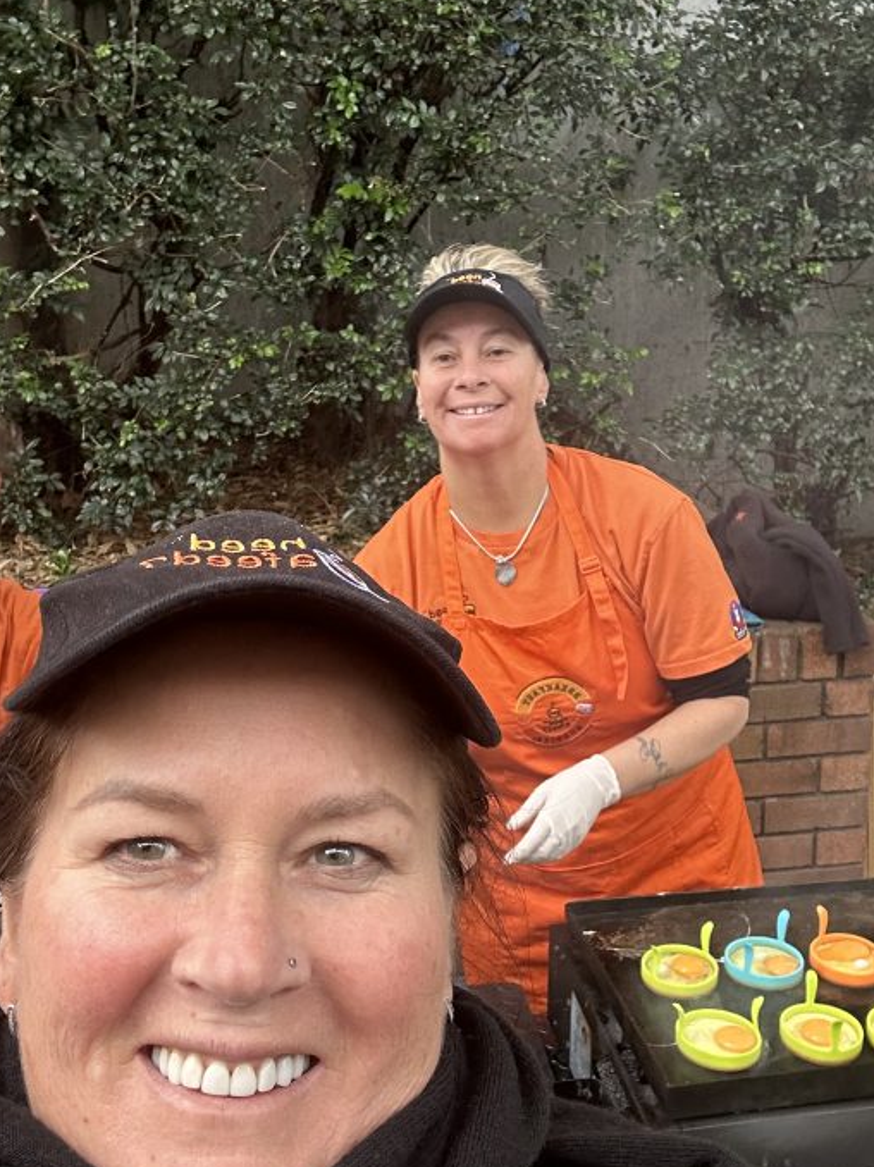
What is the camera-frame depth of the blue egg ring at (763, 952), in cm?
160.4
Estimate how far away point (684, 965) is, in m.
1.578
